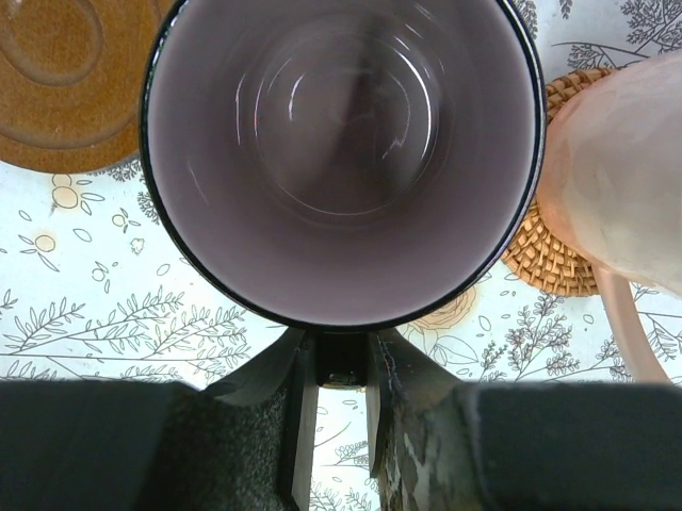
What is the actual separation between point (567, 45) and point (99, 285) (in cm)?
24.2

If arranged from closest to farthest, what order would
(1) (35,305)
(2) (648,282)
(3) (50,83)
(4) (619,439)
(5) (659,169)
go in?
(4) (619,439)
(5) (659,169)
(2) (648,282)
(3) (50,83)
(1) (35,305)

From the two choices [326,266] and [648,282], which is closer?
[326,266]

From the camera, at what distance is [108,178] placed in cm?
18.5

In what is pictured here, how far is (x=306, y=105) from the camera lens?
0.526ft

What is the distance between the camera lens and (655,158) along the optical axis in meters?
0.12

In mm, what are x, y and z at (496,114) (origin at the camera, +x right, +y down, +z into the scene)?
(39, -38, 108)

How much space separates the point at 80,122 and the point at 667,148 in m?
0.21

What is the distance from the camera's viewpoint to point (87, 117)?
0.555ft

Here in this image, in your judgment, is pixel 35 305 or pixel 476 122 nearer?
pixel 476 122

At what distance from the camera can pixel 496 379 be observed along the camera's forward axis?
22.2cm

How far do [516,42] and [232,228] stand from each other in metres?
0.08

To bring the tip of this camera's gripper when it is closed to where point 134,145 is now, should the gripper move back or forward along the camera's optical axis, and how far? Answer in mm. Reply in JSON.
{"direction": "forward", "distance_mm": 21}

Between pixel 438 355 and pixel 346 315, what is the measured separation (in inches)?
5.07

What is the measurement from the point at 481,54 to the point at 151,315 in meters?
0.18

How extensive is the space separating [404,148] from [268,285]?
88 millimetres

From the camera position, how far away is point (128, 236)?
0.19m

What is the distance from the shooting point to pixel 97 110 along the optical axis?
6.65 inches

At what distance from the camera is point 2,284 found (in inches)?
7.56

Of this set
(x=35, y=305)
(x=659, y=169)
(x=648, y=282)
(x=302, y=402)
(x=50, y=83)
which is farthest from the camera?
(x=35, y=305)

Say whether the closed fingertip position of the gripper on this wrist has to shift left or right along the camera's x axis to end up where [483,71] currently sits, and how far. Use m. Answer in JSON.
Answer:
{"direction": "right", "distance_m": 0.037}

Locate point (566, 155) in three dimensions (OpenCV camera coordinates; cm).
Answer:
(8.5, -4.0, 15.8)

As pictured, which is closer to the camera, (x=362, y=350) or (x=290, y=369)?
(x=290, y=369)

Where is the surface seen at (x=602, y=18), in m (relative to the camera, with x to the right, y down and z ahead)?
(0.115, -0.108, 0.185)

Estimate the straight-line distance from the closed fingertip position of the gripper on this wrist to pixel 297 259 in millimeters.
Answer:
37

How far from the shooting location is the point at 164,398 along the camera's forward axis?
0.107 feet

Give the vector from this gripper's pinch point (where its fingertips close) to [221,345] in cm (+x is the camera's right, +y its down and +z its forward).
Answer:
(-6.1, 2.4, 5.7)
